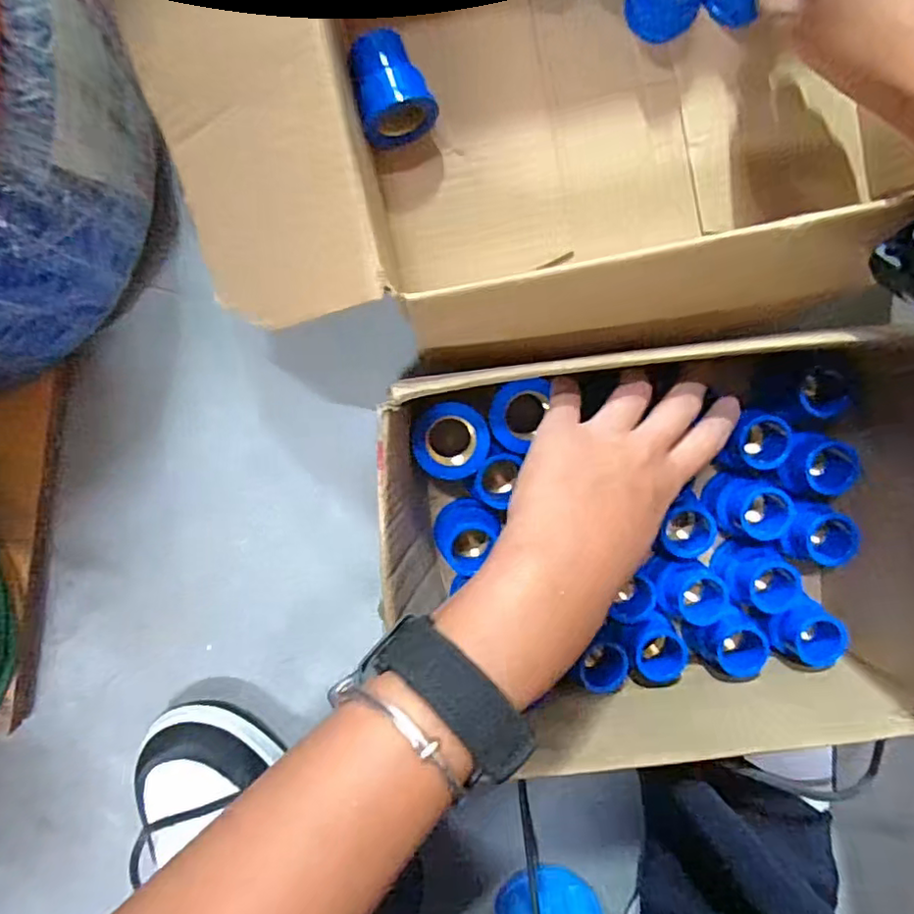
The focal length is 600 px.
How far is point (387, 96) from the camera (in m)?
0.316
